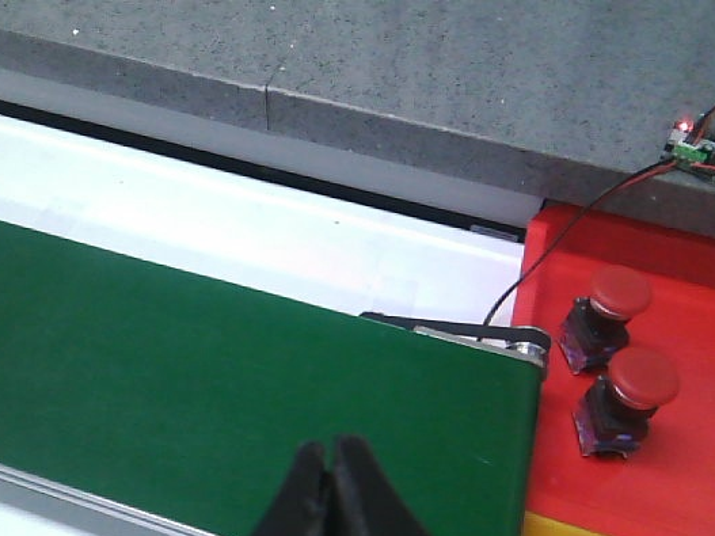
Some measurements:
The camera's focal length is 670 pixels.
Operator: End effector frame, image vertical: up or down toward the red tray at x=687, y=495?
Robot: down
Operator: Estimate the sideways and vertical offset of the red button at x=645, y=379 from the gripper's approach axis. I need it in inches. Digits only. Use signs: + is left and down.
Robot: (-6.7, 3.7)
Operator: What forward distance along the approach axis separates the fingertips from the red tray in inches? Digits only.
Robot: 9.6
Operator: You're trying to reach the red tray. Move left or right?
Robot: right
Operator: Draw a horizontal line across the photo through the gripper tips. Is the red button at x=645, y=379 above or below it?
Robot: above
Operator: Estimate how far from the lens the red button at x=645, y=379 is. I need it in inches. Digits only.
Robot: 14.5
